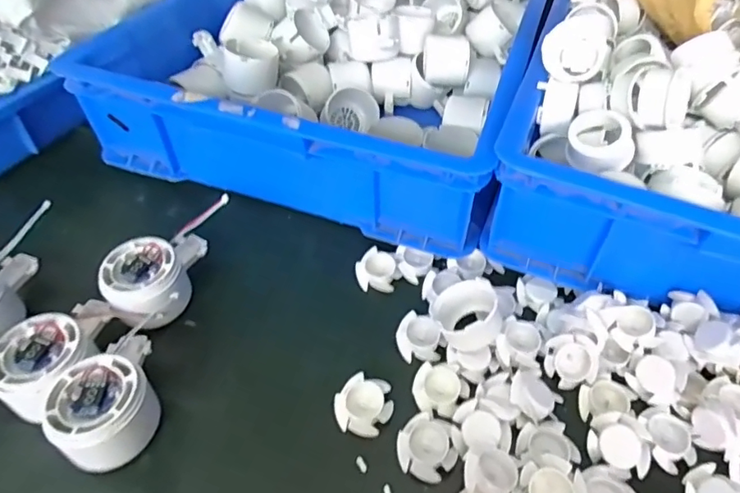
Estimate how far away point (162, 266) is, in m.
0.400
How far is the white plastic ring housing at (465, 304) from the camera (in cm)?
41.9
